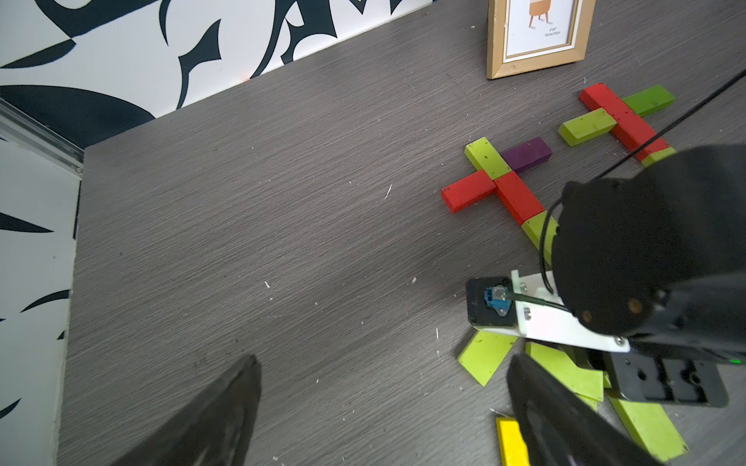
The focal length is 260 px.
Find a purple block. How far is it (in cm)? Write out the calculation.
Pixel: (532, 152)
Edge pixels: (507, 163), (548, 146)
Apparent size = sqrt((548 - 507)^2 + (163 - 146)^2) = 44 px
True size: about 5.7 cm
Distance from the camera = focal length * true size / apparent size = 260 * 5.7 / 44 = 33.7 cm
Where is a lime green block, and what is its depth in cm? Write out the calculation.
Pixel: (485, 159)
Edge pixels: (472, 142), (500, 176)
Apparent size = sqrt((500 - 472)^2 + (176 - 142)^2) = 44 px
True size: about 5.7 cm
Distance from the camera = focal length * true size / apparent size = 260 * 5.7 / 44 = 33.7 cm
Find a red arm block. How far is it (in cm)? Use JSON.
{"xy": [633, 131], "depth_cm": 32.7}
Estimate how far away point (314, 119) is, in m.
0.429
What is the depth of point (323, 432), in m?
0.247
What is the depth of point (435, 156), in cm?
36.4
